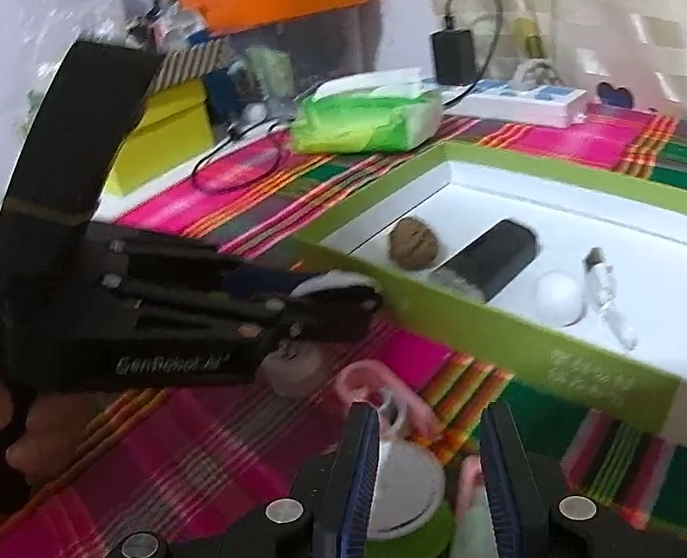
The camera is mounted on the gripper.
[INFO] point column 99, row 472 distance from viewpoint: 19.6 cm
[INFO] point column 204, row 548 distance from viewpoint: 7.5 cm
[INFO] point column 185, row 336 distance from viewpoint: 14.0 cm
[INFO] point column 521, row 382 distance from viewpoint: 19.0 cm
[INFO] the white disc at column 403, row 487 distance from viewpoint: 13.1 cm
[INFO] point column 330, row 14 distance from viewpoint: 60.4 cm
